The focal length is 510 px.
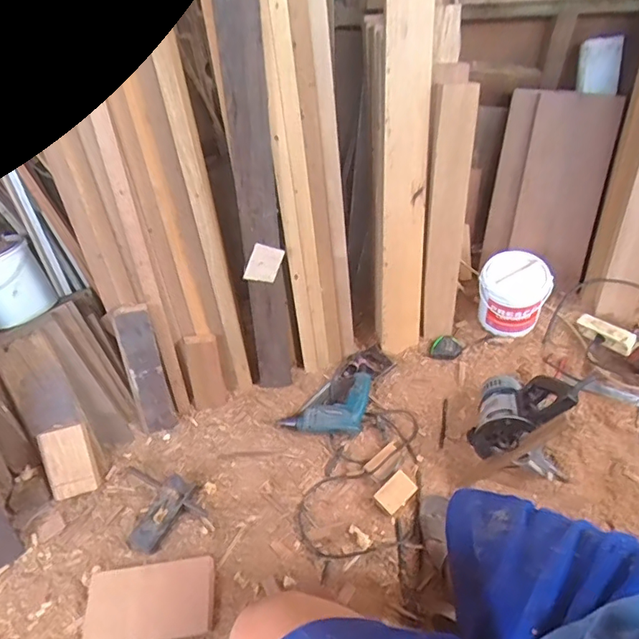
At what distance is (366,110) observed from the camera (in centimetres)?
128.8

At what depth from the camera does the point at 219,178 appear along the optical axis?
4.923ft

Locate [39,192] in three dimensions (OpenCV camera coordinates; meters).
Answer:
(-0.666, -0.302, 1.222)

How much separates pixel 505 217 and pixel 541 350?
0.391 metres

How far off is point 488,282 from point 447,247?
146 mm

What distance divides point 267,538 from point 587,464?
0.803 metres

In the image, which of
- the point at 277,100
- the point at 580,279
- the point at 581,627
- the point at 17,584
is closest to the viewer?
the point at 581,627

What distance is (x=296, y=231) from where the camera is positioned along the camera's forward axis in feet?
3.937

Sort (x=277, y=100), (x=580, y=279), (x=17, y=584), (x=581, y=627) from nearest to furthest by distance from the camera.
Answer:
(x=581, y=627) < (x=277, y=100) < (x=17, y=584) < (x=580, y=279)

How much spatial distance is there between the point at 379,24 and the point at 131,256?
2.432ft

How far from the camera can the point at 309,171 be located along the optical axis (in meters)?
1.115

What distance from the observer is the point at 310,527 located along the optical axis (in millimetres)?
1228

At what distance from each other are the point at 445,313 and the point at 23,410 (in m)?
1.117

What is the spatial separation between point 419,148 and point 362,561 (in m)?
0.952

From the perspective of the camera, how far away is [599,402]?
4.453 feet

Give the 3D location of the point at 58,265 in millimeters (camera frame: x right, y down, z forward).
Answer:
(-709, -146, 1399)

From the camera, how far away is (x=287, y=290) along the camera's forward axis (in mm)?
1294

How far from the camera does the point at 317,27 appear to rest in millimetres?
942

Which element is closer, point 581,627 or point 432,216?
point 581,627

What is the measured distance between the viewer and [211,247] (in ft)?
3.828

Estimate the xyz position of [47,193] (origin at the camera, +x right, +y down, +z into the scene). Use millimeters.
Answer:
(-639, -297, 1209)

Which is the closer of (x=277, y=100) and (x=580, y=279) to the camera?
(x=277, y=100)
